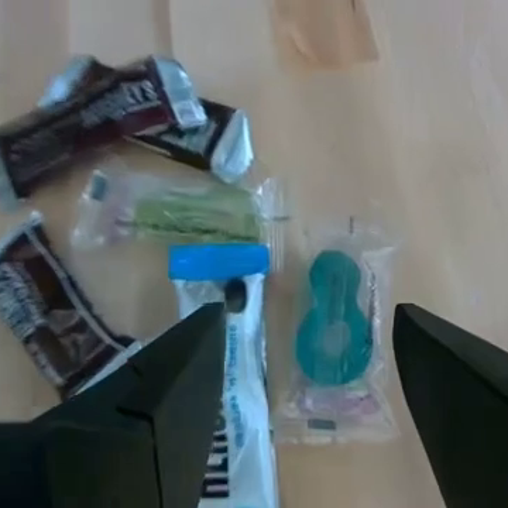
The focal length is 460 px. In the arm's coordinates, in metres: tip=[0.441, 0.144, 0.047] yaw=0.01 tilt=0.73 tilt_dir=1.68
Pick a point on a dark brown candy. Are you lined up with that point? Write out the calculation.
Dark brown candy: pixel (72, 345)
Spot straight below the gripper: (323, 354)
Gap right in the image ≈ -0.081 m
Gap up in the image ≈ 0.003 m
Image right, in the arm's axes = (cos(yaw), sin(yaw)) = (cos(0.01), sin(0.01)) = (1.000, 0.010)
Image up, in the arm's axes = (-sin(yaw), cos(yaw)) = (-0.010, 1.000)
Move = gap right × image right + gap up × image up = -0.081 × (1.000, 0.010) + 0.003 × (-0.010, 1.000) = (-0.081, 0.002) m
New position = tip + move = (0.441, 0.144) + (-0.081, 0.002) = (0.360, 0.146) m
Length of the move = √((-0.081)² + 0.002²) = 0.081 m
Lined up (within 0.02 m)? 0.081 ≥ 0.02, so no
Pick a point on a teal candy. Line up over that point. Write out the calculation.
Teal candy: pixel (332, 345)
Spot straight below the gripper: (323, 354)
Gap right in the image ≈ 0.003 m
Gap up in the image ≈ 0.003 m
Image right, in the arm's axes = (cos(yaw), sin(yaw)) = (cos(0.01), sin(0.01)) = (1.000, 0.010)
Image up, in the arm's axes = (-sin(yaw), cos(yaw)) = (-0.010, 1.000)
Move = gap right × image right + gap up × image up = 0.003 × (1.000, 0.010) + 0.003 × (-0.010, 1.000) = (0.003, 0.003) m
New position = tip + move = (0.441, 0.144) + (0.003, 0.003) = (0.444, 0.147) m
Length of the move = √(0.003² + 0.003²) = 0.004 m
Lined up before the move (within 0.02 m)? 0.004 < 0.02, so yes
